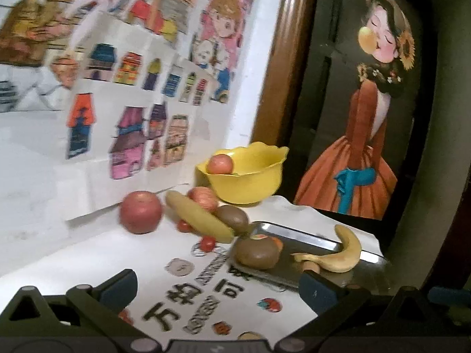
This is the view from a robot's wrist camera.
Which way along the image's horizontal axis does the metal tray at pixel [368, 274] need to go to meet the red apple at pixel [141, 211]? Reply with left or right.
left
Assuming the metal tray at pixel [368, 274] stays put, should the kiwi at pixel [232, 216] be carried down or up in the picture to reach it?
down
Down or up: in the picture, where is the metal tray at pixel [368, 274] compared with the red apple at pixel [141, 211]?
down
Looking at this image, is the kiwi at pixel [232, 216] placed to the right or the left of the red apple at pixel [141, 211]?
right
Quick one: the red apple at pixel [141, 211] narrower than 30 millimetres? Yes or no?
no
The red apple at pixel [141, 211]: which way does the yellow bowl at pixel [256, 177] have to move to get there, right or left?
left
